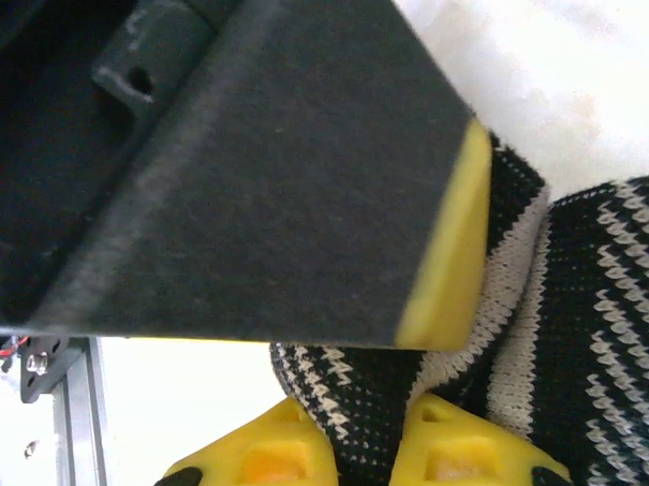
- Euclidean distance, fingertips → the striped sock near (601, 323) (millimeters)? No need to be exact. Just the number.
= 56
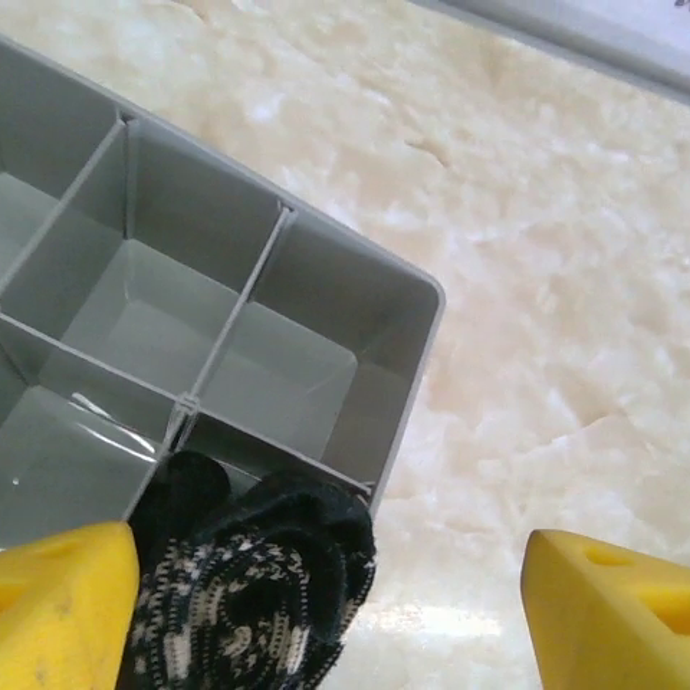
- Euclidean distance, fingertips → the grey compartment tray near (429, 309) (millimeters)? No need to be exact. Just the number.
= 123
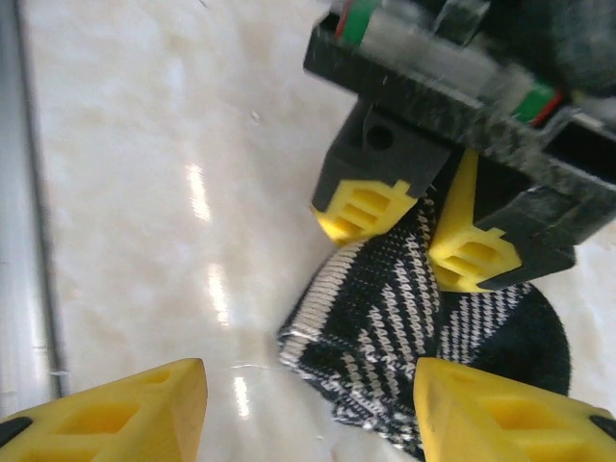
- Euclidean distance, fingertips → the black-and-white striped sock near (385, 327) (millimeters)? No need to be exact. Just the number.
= 28
